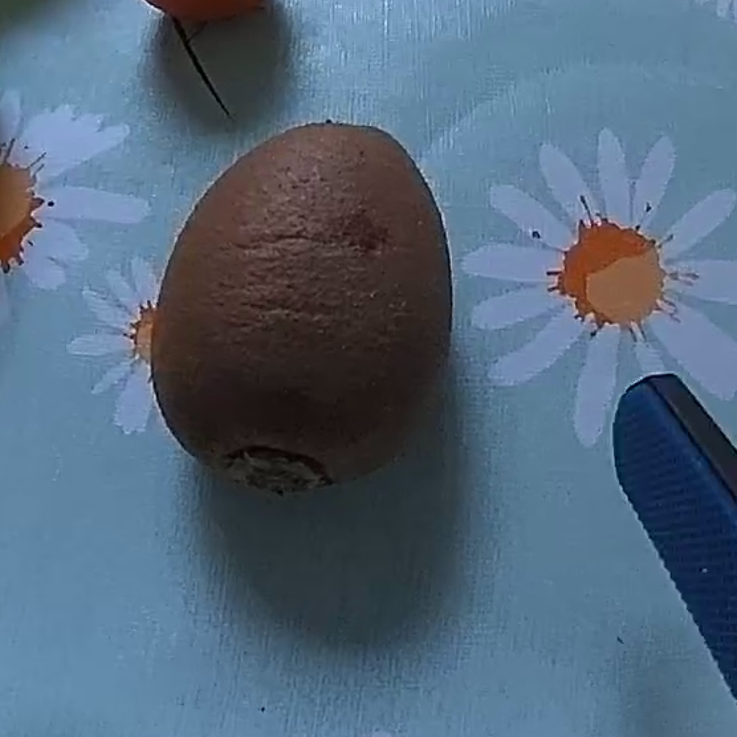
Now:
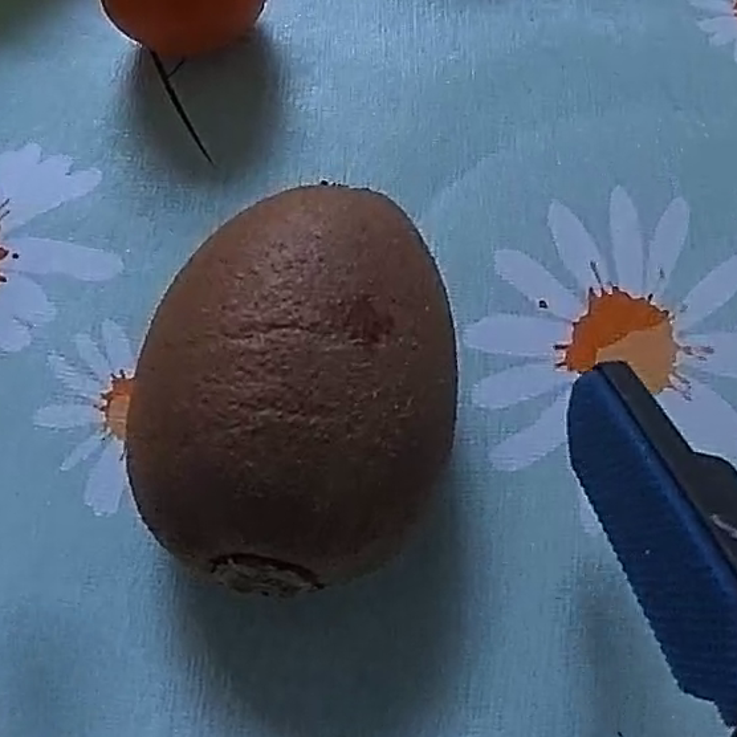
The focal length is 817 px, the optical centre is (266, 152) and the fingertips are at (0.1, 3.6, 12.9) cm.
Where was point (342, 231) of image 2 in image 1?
[342, 157]
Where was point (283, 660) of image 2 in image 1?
[297, 557]
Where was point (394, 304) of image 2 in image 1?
[389, 217]
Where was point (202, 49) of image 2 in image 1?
[218, 14]
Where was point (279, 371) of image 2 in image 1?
[286, 275]
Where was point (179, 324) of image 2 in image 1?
[197, 242]
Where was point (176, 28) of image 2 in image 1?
out of view
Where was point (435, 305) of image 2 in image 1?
[428, 220]
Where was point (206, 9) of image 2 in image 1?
out of view
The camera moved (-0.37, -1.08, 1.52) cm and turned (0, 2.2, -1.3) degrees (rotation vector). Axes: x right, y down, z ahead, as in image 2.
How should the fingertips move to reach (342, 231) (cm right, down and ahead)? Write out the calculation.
In image 1: (342, 157)
Lens distortion: small
With the camera's turn undone = (342, 157) rotated by (0, -2.2, 1.3) degrees = (310, 158)
Shift in y = 158 - 231 = -73 px
Pixels from centre = 158 - 152 = 6 px
Depth = (focal length × move down - pixels from centre × move ahead) / shift = (817 × (-1.08) - 6 × 1.52) / (-73) = (-882.36 - 9.12) / (-73) = -891.48 / (-73) = 12.2 cm
Right of the camera = (x - centre x) × depth / focal length = (342 - 266) × 12.2 / 817 = 1.1 cm
Down from the camera = (y - centre y) × depth / focal length = (231 - 152) × 12.2 / 817 = 1.2 cm
Offset = (right, down, depth) - fingertips = (1.1, 1.2, 12.2) - (0.1, 3.6, 12.9) = (1.0, -2.4, -0.7) cm
Between the fingers? no
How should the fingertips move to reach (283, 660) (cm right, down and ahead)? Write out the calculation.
In image 1: (297, 557)
Lens distortion: too large to triangulate
Depth by eye ≈ 11.4 cm
Right of the camera ≈ 0.3 cm
Down from the camera ≈ 8.2 cm
Offset = (right, down, depth) - fingertips = (0.3, 8.2, 11.4) - (0.1, 3.6, 12.9) = (0.2, 4.6, -1.5) cm
Between the fingers? no
